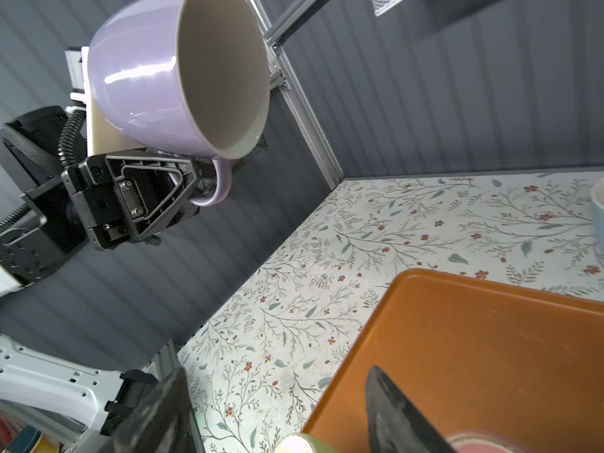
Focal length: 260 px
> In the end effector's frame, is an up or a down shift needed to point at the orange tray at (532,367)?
Down
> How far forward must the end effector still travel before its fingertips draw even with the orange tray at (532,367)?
About 5.0 in
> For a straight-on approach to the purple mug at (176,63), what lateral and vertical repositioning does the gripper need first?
Left: 1.8 in, up: 3.8 in
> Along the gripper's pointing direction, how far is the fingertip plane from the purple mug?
About 3.4 in
